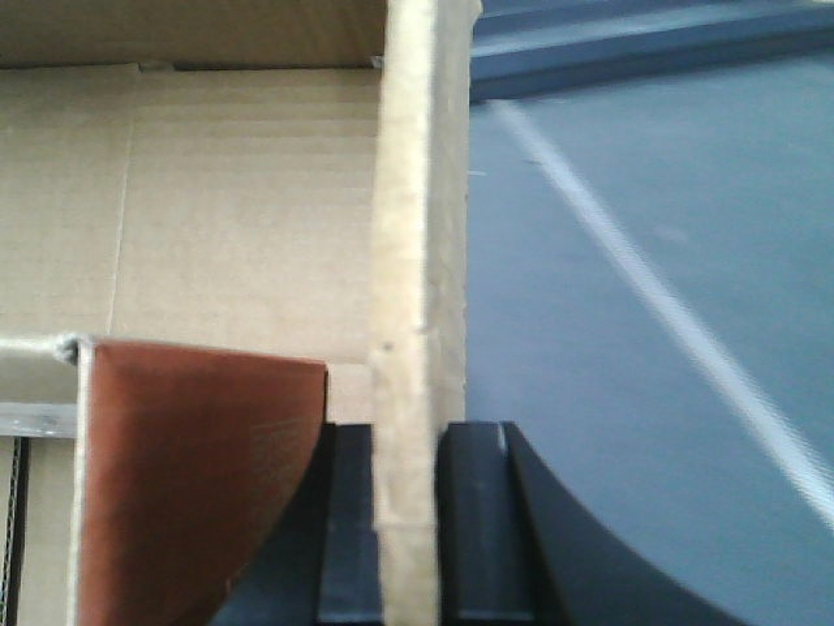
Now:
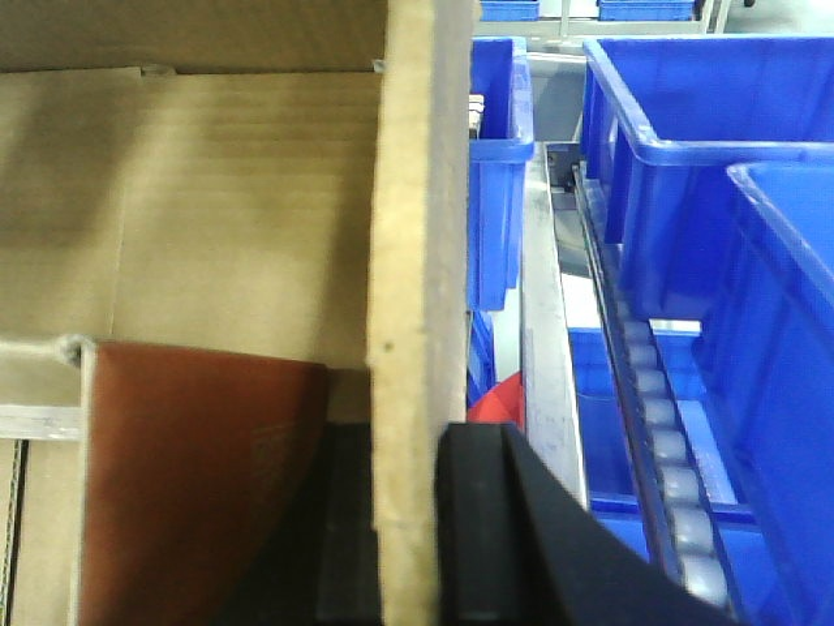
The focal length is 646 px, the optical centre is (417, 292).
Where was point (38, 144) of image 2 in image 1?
[35, 140]
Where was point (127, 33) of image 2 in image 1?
[124, 29]
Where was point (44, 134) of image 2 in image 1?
[42, 131]
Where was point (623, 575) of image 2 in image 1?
on the gripper
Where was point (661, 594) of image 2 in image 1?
on the gripper
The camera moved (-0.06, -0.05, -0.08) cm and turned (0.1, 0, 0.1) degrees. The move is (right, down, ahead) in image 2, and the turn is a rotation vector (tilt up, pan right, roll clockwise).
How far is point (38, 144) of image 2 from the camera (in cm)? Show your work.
Match in image 1: (35, 140)
Lens distortion: small
With the camera's turn undone = (35, 140) rotated by (-0.1, 0, -0.1) degrees = (35, 142)
Shift in x = 35 - 38 = -3 px, too small to triangulate
Depth: about 30.8 cm
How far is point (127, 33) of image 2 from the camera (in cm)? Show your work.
Match in image 1: (124, 29)
Lens distortion: small
With the camera's turn undone = (124, 29) rotated by (-0.1, 0, -0.1) degrees = (124, 31)
Shift in x = 124 - 127 = -3 px, too small to triangulate
Depth: about 28.1 cm
